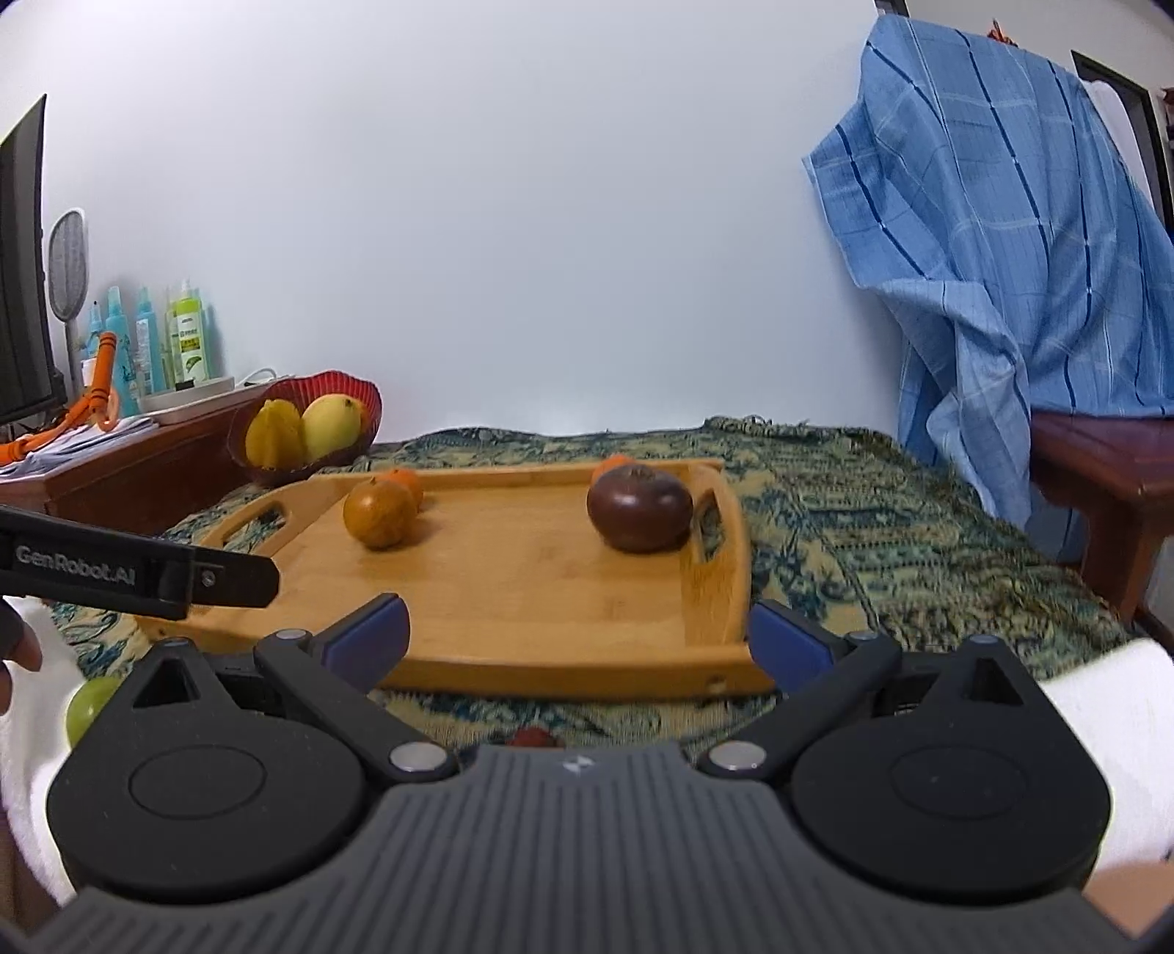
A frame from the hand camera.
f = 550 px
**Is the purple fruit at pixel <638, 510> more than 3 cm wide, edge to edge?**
Yep

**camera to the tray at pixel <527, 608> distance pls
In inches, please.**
I'd estimate 11.2 in.

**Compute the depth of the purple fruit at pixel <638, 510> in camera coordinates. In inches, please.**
Looks like 12.5 in.

